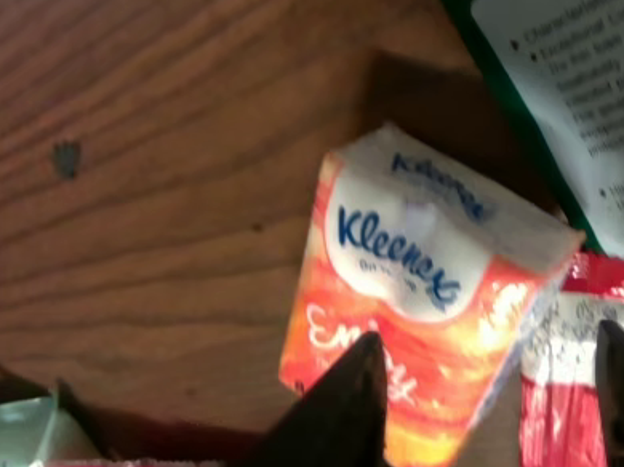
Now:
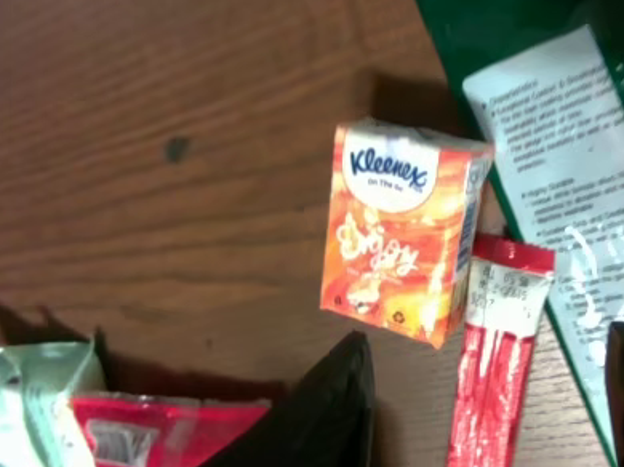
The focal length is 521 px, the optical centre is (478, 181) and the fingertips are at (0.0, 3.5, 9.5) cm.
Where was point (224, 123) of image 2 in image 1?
[117, 117]
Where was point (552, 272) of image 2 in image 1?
out of view
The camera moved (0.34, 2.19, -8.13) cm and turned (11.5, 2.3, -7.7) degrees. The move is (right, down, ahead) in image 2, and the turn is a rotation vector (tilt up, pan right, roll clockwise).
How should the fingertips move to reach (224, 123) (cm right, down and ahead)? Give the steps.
Match in image 1: (117, 117)
Lens distortion: small
Corrected for the turn = (117, 117) rotated by (-11.5, -2.3, 7.7) degrees = (96, 171)
Disparity in x = 96 - 224 = -128 px
Pixels from centre = 96 - 478 = -382 px
Depth = (focal length · move right - pixels from centre · move ahead) / disparity = (521 · 0.34 - (-382) · (-8.13)) / (-128) = (177.14 - 3105.66) / (-128) = -2928.52 / (-128) = 22.9 cm
Right of the camera = (x - centre x) · depth / focal length = (224 - 478) · 22.9 / 521 = -11.2 cm
Down from the camera = (y - centre y) · depth / focal length = (123 - 181) · 22.9 / 521 = -2.5 cm
Offset = (right, down, depth) - fingertips = (-11.2, -2.5, 22.9) - (0.0, 3.5, 9.5) = (-11.2, -6.0, 13.4) cm
Between the fingers? no
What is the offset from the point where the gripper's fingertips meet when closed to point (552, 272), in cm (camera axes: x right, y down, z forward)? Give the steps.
Match in image 1: out of view, so can't triangulate
Depth by eye ≈ 18.8 cm
Right of the camera = (x - centre x) · depth / focal length = (552 - 478) · 18.8 / 521 = 2.7 cm
Down from the camera = (y - centre y) · depth / focal length = (272 - 181) · 18.8 / 521 = 3.3 cm
Offset = (right, down, depth) - fingertips = (2.7, 3.3, 18.8) - (0.0, 3.5, 9.5) = (2.7, -0.2, 9.3) cm
Between the fingers? no
